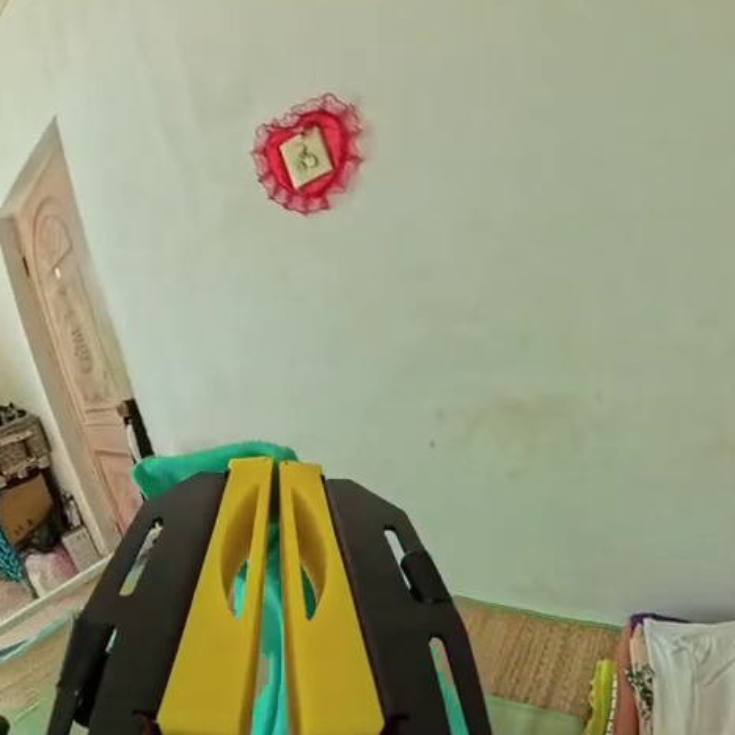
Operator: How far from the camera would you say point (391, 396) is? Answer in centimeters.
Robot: 89.3 centimeters
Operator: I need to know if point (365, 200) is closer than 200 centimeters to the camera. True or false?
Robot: true
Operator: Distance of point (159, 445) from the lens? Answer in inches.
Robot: 54.7 inches
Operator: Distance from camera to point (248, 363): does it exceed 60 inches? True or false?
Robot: false
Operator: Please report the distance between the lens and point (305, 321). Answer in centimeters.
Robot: 95.1 centimeters
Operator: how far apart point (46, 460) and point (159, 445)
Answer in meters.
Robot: 1.183 meters
